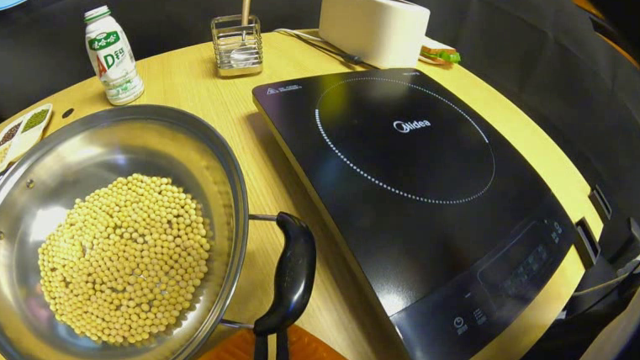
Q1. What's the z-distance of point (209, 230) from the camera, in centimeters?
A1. 20.4 cm

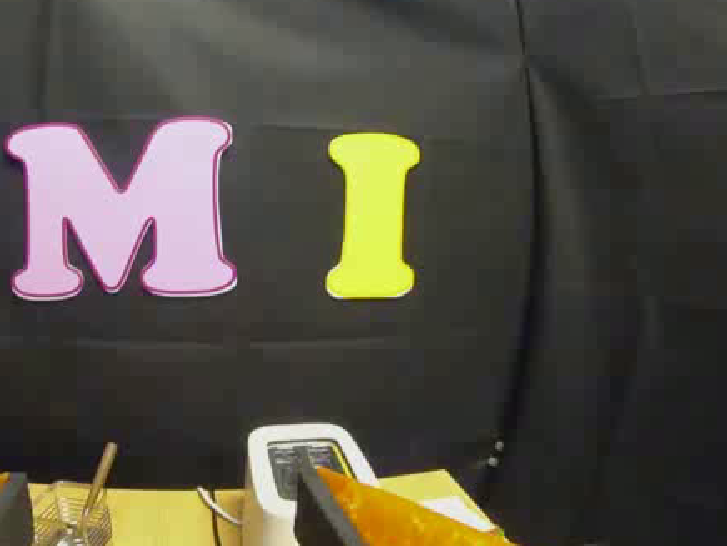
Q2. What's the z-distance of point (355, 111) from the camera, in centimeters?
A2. 91.7 cm

